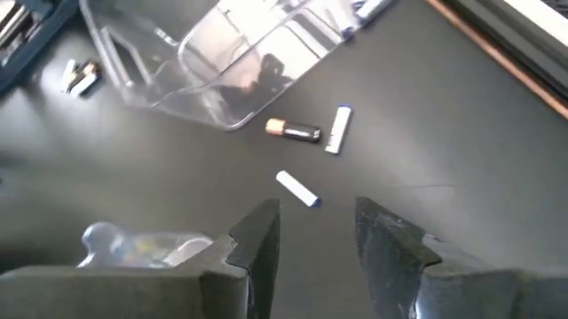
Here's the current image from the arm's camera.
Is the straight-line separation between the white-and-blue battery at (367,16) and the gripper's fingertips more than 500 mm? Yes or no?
No.
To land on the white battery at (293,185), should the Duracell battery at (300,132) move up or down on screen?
down
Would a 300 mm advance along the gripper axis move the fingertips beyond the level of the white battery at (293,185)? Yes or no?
Yes.
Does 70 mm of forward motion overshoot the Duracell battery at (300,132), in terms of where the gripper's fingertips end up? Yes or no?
No.
